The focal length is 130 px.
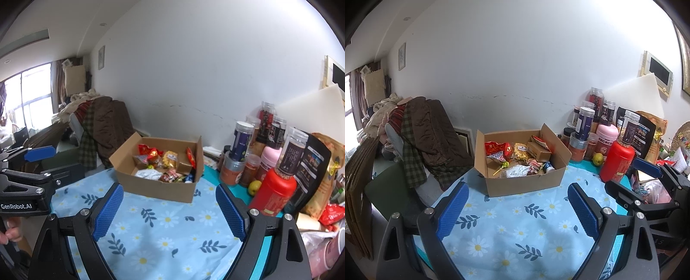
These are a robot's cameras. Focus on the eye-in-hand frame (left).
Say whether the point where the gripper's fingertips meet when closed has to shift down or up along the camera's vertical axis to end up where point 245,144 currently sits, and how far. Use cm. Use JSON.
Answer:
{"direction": "up", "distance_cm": 4.5}

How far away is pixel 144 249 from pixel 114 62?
5.582 feet

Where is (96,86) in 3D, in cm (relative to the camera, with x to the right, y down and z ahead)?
(-138.0, -113.0, 201.3)

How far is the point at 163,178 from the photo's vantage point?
0.414 meters

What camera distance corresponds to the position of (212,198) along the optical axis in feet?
1.254

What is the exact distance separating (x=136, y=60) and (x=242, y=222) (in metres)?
1.214

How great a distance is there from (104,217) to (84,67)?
10.748ft

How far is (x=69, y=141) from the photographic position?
4.590ft

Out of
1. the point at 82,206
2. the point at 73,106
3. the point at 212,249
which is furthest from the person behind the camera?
the point at 73,106

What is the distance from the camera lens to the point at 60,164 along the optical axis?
2.476ft

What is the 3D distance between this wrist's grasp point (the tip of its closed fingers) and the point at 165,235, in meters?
0.224

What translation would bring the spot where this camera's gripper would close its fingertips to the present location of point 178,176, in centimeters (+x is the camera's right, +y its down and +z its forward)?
(2.6, 5.8, 28.9)

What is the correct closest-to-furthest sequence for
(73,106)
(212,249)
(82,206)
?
(212,249) → (82,206) → (73,106)

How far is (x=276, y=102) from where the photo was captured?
37.0 centimetres

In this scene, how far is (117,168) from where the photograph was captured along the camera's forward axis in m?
0.371

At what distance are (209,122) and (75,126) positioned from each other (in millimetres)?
830

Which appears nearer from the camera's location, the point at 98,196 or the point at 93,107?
the point at 98,196

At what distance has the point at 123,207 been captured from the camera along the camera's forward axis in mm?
335

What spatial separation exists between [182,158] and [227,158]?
0.150 metres

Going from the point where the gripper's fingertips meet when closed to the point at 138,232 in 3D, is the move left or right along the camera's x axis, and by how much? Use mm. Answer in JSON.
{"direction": "left", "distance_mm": 78}

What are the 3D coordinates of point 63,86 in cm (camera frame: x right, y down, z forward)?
(-242.8, -137.8, 206.5)

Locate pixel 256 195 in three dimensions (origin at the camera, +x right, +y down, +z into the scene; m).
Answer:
(0.243, 0.138, 0.299)

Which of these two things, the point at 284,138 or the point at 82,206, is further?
the point at 284,138

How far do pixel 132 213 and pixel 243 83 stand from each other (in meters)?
0.626

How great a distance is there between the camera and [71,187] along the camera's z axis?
348 millimetres

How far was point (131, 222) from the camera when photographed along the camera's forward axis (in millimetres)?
295
